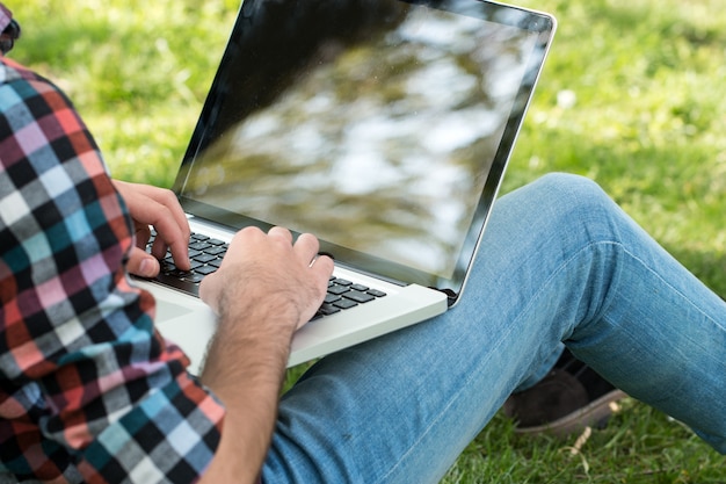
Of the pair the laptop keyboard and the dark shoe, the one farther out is the dark shoe.
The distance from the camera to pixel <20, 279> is 1.3 metres.
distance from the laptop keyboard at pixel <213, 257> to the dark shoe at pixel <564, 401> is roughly 0.6 metres
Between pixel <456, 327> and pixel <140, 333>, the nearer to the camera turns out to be pixel <140, 333>.
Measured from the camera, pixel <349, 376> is 1.6 metres away.
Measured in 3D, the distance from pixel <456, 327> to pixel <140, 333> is 0.4 metres.
